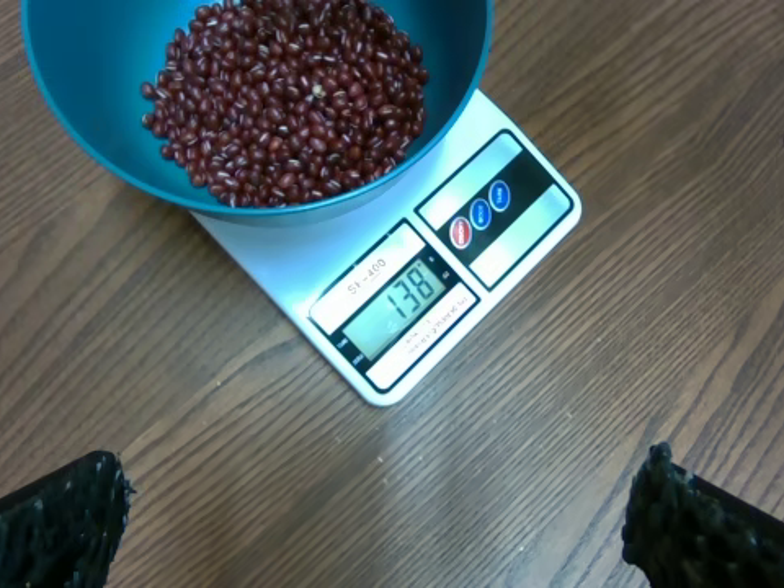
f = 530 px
true length of the display @ column 404, row 301	2 inches
line length the bowl @ column 95, row 40 to the display @ column 404, row 301	7 inches
the display @ column 404, row 301 camera distance	10 inches
the bowl range from camera	8 inches
